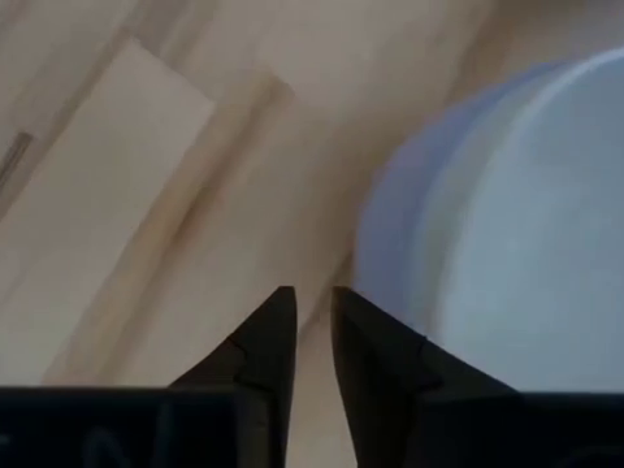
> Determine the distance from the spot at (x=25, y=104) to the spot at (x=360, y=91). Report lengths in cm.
Looks like 14.0 cm.
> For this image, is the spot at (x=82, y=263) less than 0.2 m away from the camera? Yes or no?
Yes
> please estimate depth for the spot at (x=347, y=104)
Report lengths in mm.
I'd estimate 200 mm.
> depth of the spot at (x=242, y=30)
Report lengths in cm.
17.1 cm or so.
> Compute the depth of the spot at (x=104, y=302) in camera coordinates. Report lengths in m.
Looks like 0.166 m.
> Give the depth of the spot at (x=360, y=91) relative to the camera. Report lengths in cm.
Looks like 20.2 cm.
